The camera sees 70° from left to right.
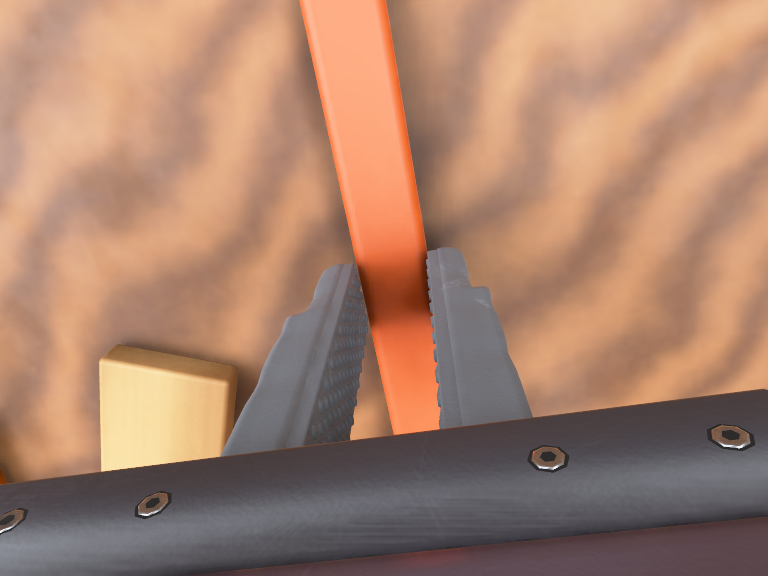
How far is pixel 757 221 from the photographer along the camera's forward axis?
7.44 inches

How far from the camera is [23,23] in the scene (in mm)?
175

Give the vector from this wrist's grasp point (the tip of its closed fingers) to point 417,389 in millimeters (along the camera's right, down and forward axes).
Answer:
(8, 36, 14)

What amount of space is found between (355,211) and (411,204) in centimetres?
1.8

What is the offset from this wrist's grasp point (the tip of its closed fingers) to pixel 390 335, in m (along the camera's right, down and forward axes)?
(-0.002, 0.016, 0.006)

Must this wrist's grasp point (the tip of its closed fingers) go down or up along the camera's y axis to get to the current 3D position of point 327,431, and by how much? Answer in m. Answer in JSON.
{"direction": "down", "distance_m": 0.029}

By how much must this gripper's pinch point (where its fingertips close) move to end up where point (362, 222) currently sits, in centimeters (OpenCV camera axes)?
(-1.1, -2.1, -0.9)

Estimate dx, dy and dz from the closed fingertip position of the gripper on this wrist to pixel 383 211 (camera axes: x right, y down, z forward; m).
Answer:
(-0.004, -0.025, -0.011)

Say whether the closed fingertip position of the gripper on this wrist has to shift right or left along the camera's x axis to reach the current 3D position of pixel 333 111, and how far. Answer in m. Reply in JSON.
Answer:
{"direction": "left", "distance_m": 0.019}

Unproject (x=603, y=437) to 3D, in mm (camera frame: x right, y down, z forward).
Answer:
(27, 18, 68)

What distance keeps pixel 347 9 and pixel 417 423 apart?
14.0 centimetres

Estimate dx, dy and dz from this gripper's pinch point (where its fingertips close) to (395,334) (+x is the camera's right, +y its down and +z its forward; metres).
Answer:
(0.000, 0.016, 0.006)

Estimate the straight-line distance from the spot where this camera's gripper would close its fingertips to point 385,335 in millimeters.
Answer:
18

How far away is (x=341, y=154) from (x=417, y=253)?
4.0 cm

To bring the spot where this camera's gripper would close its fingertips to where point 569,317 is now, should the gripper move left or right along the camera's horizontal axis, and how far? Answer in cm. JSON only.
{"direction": "right", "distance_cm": 6.5}

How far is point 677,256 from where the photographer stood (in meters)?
0.195

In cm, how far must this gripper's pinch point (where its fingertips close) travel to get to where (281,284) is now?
4.7

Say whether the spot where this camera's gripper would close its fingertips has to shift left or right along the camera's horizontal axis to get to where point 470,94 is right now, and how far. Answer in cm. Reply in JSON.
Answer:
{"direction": "right", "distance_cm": 2.4}

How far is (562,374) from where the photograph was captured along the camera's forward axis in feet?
0.707

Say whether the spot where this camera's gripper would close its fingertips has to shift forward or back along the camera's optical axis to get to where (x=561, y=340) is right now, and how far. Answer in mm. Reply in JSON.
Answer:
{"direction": "forward", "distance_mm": 24}
